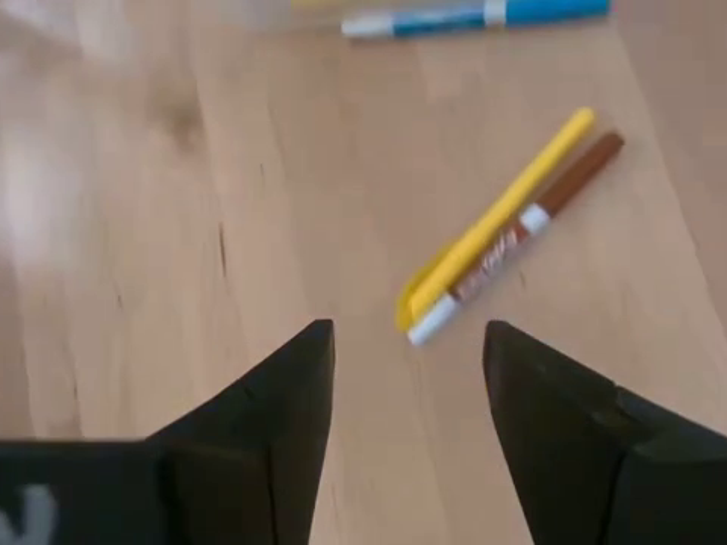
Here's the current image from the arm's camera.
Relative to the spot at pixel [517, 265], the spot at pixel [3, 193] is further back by five inches.
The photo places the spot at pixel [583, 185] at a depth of nine inches.
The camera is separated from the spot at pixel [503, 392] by four inches.
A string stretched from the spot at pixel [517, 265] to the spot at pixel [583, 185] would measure two inches.
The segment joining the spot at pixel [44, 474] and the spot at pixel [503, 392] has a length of three inches.
